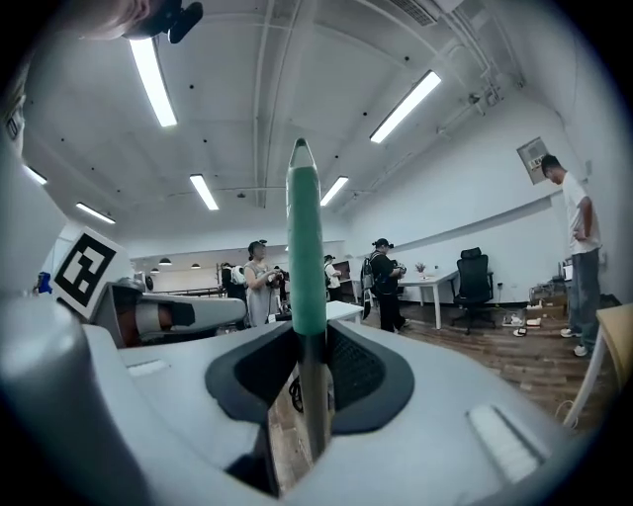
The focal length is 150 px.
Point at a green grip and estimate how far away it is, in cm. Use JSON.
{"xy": [305, 237], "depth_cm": 9.5}
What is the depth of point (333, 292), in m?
4.12
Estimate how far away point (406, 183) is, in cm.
288.4
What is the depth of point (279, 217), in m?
4.60
